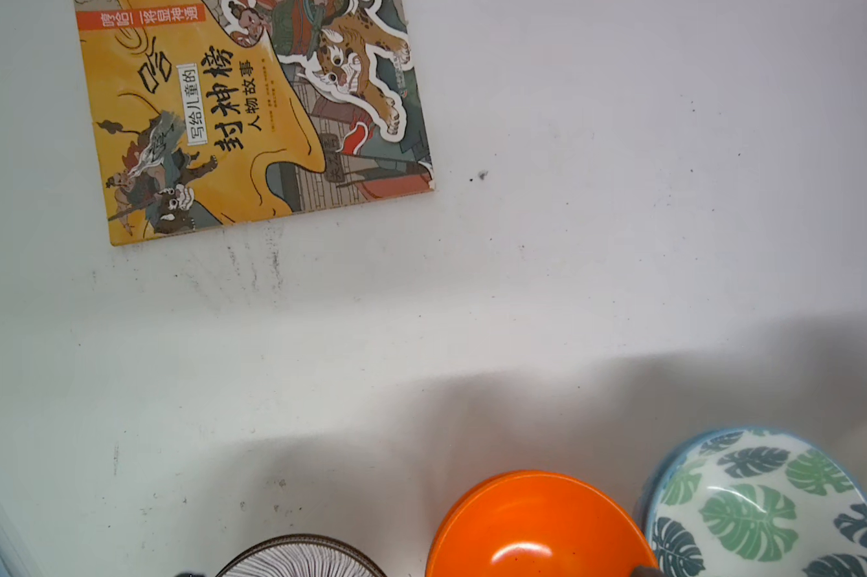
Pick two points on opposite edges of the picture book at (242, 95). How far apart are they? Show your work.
Real size ≈ 22.9 cm
Edge pixels: (93, 118), (413, 69)
Size in pixels = √((413 − 93)² + (118 − 69)²) = 324 px
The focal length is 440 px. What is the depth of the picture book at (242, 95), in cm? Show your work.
Distance = focal length × real size / size in pixels = 440 × 22.9 / 324 = 31.1 cm
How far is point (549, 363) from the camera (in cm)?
29.8
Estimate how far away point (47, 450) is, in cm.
28.1
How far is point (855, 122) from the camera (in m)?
0.337
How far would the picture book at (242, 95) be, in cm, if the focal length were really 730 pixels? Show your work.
Distance = focal length × real size / size in pixels = 730 × 22.9 / 324 = 51.6 cm
